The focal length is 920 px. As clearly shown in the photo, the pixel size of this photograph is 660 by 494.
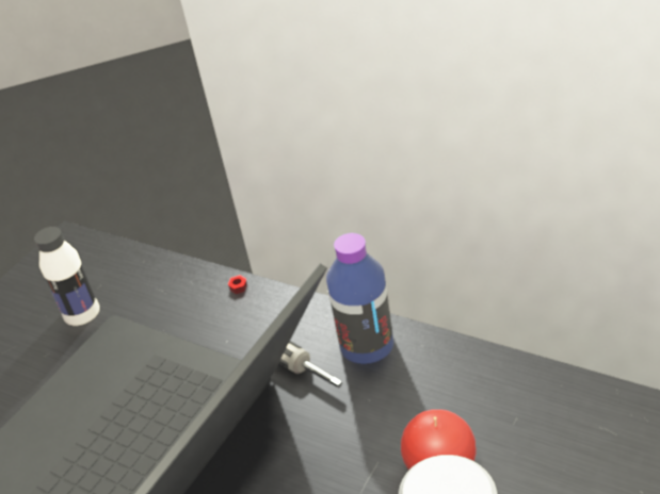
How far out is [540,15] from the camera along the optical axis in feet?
3.578

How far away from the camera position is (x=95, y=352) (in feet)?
3.314

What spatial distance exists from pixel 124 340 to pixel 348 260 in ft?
0.969

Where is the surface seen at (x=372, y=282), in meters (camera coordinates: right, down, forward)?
(0.042, 0.035, 0.899)

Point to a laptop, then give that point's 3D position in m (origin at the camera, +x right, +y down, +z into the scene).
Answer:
(99, 449), at (-0.228, 0.201, 0.902)

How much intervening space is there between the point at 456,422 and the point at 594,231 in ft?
1.753

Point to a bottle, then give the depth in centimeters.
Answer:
(65, 277), 102.2 centimeters

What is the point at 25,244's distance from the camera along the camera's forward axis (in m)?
2.739

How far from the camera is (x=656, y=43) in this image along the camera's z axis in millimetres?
1042

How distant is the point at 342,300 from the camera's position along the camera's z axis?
0.905 metres

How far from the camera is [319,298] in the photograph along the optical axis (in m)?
1.044

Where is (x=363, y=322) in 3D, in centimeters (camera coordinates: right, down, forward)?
(3.3, 7.5, 91.9)

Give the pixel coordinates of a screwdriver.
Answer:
(302,362)

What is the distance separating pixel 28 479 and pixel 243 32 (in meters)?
0.725

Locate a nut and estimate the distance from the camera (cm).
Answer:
[235,283], 107.9 cm

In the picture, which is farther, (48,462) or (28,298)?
(28,298)

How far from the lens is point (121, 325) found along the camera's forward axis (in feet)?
3.408

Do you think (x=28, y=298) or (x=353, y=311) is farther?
(x=28, y=298)

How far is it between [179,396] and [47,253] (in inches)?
8.86

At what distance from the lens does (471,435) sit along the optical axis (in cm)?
81.5
